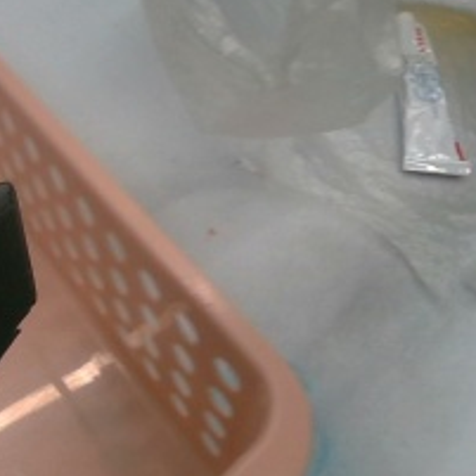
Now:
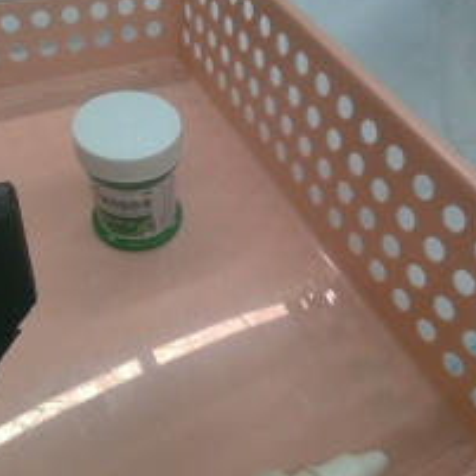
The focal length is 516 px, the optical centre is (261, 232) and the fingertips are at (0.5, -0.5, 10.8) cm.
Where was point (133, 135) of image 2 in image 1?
out of view
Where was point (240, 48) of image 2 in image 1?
out of view
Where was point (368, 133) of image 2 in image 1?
[59, 184]
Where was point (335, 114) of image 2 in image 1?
[30, 159]
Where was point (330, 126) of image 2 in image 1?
[32, 173]
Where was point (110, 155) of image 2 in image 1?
out of view
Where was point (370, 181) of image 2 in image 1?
[81, 238]
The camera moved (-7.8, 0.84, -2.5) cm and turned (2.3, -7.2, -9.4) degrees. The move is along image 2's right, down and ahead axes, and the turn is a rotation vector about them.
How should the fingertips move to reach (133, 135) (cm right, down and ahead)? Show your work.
In image 1: out of view, so can't triangulate
Depth ≈ 18.8 cm
Right of the camera = (x - centre x) * depth / focal length = (133 - 261) * 18.8 / 516 = -4.7 cm
Down from the camera = (y - centre y) * depth / focal length = (135 - 232) * 18.8 / 516 = -3.5 cm
From the fingertips = (right, down, depth) - fingertips = (-4.7, -3.5, 18.8) - (0.5, -0.5, 10.8) = (-5.2, -3.0, 8.0) cm
Is that point where the fingertips would close? no
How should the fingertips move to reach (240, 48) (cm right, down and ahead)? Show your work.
In image 1: out of view, so can't triangulate
Depth ≈ 24.4 cm
Right of the camera = (x - centre x) * depth / focal length = (240 - 261) * 24.4 / 516 = -1.0 cm
Down from the camera = (y - centre y) * depth / focal length = (48 - 232) * 24.4 / 516 = -8.7 cm
From the fingertips = (right, down, depth) - fingertips = (-1.0, -8.7, 24.4) - (0.5, -0.5, 10.8) = (-1.5, -8.2, 13.6) cm
Is that point where the fingertips would close? no
